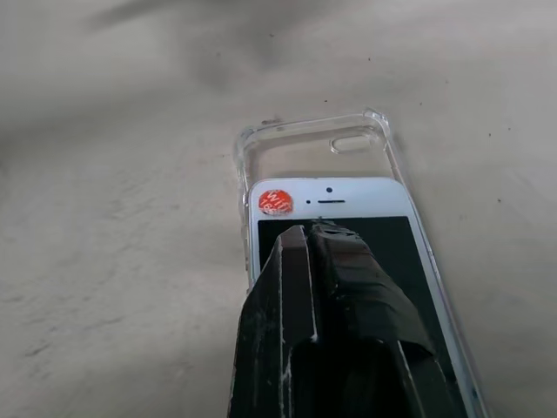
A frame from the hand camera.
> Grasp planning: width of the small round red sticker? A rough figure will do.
12 mm
